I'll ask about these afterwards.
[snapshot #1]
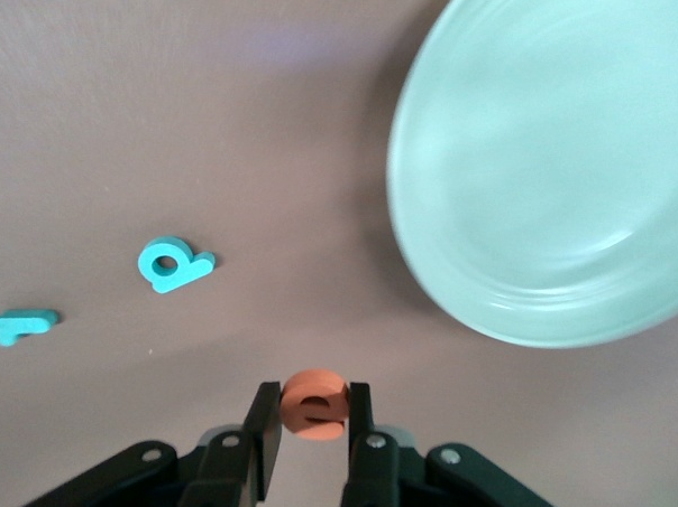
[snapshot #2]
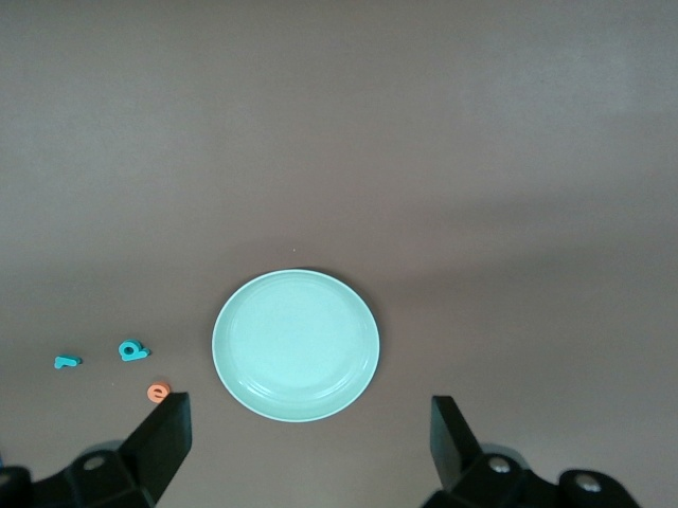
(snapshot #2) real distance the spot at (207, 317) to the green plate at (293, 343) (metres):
0.110
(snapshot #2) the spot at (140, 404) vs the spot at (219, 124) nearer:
spot at (219, 124)
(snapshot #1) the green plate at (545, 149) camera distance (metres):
0.204
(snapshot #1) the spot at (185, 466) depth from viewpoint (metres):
0.115
